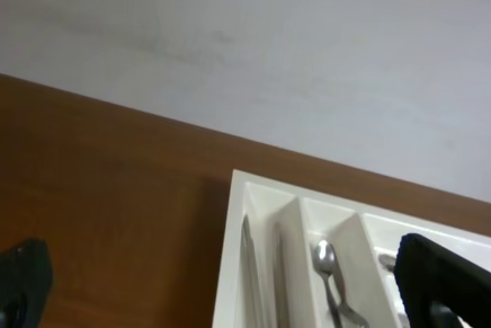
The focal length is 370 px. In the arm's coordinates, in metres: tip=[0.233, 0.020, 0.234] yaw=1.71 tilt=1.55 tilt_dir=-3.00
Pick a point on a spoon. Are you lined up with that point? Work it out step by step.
Spoon: at (327, 266)
Where the gripper would land if it went straight down: below the image
Gap right in the image ≈ 0.186 m
Gap up in the image ≈ 0.241 m
Image right, in the arm's axes = (cos(yaw), sin(yaw)) = (cos(1.71), sin(1.71)) = (-0.139, 0.990)
Image up, in the arm's axes = (-sin(yaw), cos(yaw)) = (-0.990, -0.139)
Move = gap right × image right + gap up × image up = 0.186 × (-0.139, 0.990) + 0.241 × (-0.990, -0.139) = (-0.264, 0.151) m
New position = tip + move = (0.233, 0.020) + (-0.264, 0.151) = (-0.031, 0.171) m
Distance to move = √((-0.264)² + 0.151²) = 0.304 m
Lined up (within 0.02 m)? 0.304 ≥ 0.02, so no
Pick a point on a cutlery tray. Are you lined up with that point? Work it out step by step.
Cutlery tray: at (364, 228)
Where the gripper would land if it went straight down: below the image
Gap right in the image ≈ 0.231 m
Gap up in the image ≈ 0.281 m
Image right, in the arm's axes = (cos(yaw), sin(yaw)) = (cos(1.71), sin(1.71)) = (-0.139, 0.990)
Image up, in the arm's axes = (-sin(yaw), cos(yaw)) = (-0.990, -0.139)
Move = gap right × image right + gap up × image up = 0.231 × (-0.139, 0.990) + 0.281 × (-0.990, -0.139) = (-0.310, 0.190) m
New position = tip + move = (0.233, 0.020) + (-0.310, 0.190) = (-0.077, 0.210) m
Distance to move = √((-0.310)² + 0.190²) = 0.364 m
Lined up (within 0.02 m)? 0.364 ≥ 0.02, so no
